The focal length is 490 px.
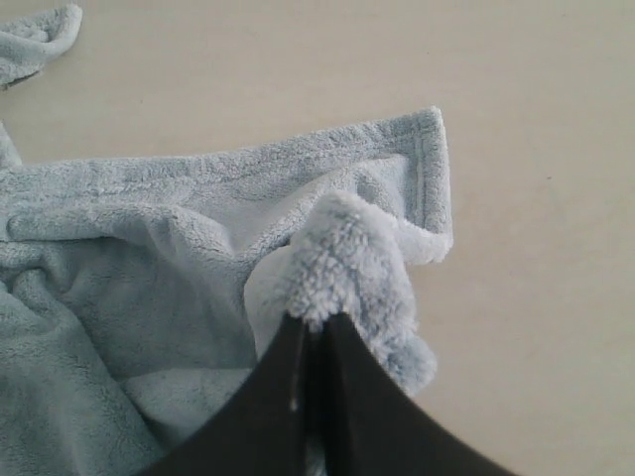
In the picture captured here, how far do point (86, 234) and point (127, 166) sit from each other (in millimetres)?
58

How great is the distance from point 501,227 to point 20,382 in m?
0.304

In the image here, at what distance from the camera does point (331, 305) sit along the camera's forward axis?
11.4cm

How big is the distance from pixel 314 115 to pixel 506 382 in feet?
0.743

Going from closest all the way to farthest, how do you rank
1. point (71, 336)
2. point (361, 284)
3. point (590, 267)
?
point (361, 284) < point (71, 336) < point (590, 267)

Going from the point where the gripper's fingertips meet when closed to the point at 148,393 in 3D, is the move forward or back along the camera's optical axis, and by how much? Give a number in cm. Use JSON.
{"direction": "forward", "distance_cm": 14.3}

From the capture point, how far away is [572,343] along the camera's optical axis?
301 mm

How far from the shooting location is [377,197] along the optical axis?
0.313m

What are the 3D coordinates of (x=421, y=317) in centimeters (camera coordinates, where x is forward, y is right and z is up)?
(31.2, 6.7, -6.3)

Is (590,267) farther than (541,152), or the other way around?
(541,152)

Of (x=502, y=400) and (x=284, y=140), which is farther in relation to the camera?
(x=284, y=140)

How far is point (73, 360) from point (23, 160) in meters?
0.184

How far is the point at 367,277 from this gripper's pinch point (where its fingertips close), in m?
0.022

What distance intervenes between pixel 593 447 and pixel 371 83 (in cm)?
28.4

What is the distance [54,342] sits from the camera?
277mm

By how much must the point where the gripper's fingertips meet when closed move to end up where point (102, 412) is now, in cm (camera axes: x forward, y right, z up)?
(13.5, -10.9, -6.8)

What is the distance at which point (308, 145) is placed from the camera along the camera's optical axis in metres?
0.345

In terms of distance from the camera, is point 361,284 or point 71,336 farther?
point 71,336

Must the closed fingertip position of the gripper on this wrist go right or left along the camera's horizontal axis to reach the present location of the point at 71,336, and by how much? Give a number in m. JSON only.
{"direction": "left", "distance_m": 0.140}

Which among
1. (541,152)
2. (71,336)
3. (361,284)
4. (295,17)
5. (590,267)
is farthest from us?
(295,17)

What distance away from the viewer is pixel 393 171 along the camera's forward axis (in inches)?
12.90

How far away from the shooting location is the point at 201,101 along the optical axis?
0.388m

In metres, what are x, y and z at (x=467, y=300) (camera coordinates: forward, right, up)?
(0.314, 0.097, -0.053)

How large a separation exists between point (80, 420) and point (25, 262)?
11.5 centimetres

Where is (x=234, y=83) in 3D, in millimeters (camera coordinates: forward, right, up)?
(394, -65, 108)

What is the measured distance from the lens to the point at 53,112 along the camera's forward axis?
0.393 meters

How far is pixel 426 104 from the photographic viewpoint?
0.378m
